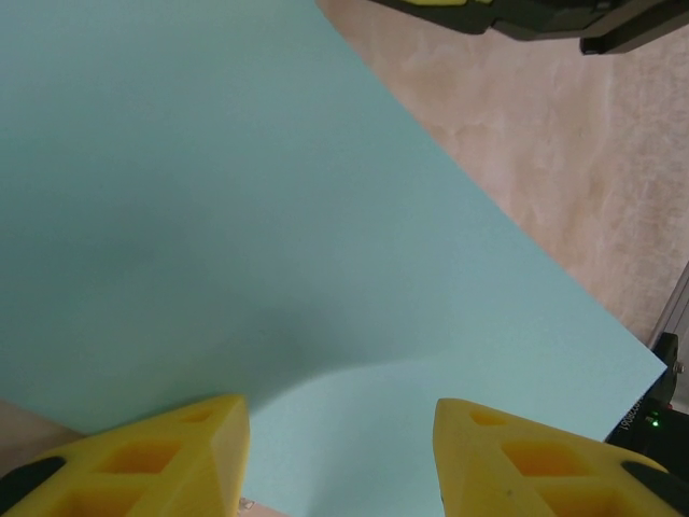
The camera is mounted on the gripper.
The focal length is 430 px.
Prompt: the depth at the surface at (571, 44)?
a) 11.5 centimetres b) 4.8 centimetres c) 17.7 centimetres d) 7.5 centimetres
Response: c) 17.7 centimetres

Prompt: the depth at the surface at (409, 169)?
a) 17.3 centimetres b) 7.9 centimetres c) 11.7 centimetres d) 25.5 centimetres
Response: c) 11.7 centimetres

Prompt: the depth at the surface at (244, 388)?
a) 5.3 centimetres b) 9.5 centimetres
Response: b) 9.5 centimetres

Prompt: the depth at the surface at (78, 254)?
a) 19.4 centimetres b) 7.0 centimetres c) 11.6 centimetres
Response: b) 7.0 centimetres

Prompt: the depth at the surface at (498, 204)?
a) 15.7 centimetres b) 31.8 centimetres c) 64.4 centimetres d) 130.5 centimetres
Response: a) 15.7 centimetres

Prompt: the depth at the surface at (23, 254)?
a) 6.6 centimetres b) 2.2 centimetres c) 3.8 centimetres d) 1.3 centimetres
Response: a) 6.6 centimetres

